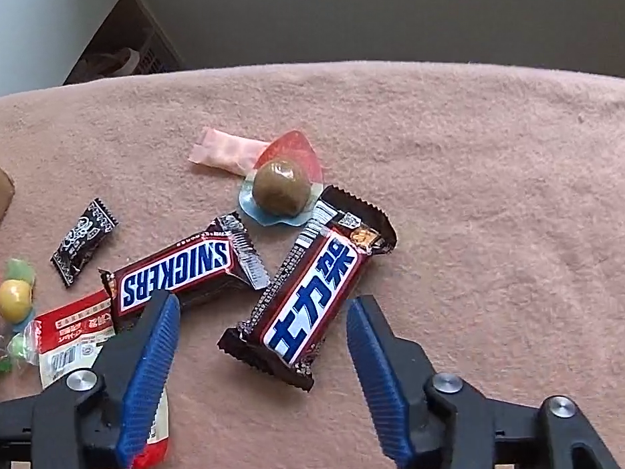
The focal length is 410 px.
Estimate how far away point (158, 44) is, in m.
0.81
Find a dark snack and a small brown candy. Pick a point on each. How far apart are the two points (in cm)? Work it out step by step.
Dark snack: pixel (279, 340), depth ≈ 14.4 cm
Small brown candy: pixel (279, 186), depth ≈ 18.0 cm
Difference across the image ≈ 5.7 cm
Depth difference = 18.0 - 14.4 = 3.6 cm
Distance = √(difference across the image² + depth difference²) = √(5.7² + 3.6²) = 6.7 cm
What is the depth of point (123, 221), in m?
0.22
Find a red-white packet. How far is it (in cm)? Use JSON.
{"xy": [71, 334], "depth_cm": 19.7}
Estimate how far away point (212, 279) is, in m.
0.17
